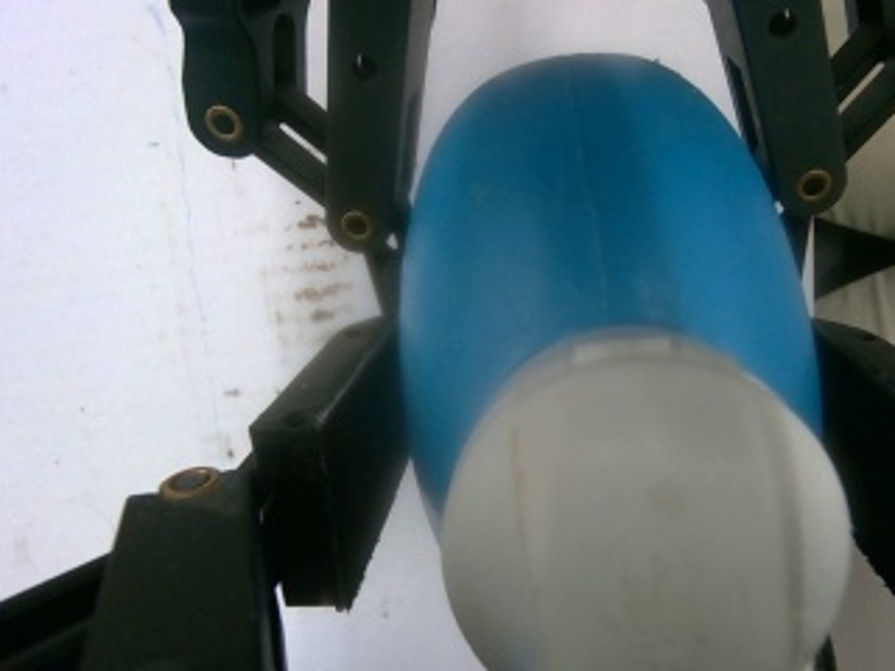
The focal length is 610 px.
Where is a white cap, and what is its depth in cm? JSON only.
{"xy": [644, 524], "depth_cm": 5.5}
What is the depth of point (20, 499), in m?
0.310
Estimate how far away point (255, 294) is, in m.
0.295
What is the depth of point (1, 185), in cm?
29.2
